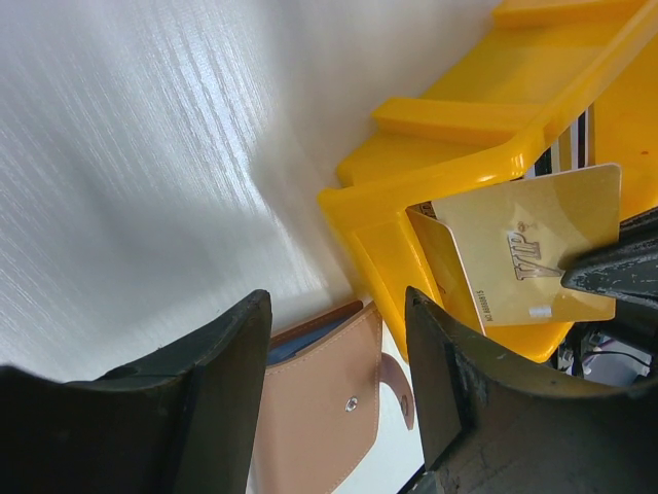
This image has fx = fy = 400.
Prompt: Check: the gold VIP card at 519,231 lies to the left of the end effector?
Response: no

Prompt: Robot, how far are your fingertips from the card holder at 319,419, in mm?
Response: 80 millimetres

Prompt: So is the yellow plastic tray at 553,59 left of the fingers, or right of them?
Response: right

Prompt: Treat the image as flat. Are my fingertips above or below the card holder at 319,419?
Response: above

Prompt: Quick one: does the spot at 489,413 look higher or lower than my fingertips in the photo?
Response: lower

